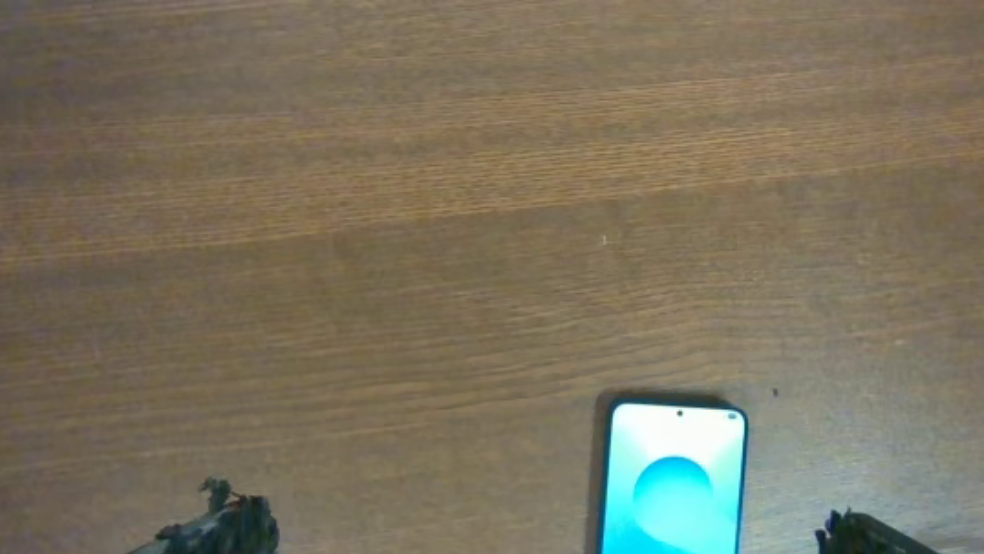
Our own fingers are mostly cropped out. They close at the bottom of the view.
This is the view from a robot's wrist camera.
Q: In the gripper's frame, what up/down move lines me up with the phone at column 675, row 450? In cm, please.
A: Shift 12.6 cm down.
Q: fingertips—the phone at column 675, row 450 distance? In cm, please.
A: Distance is 23.3 cm.
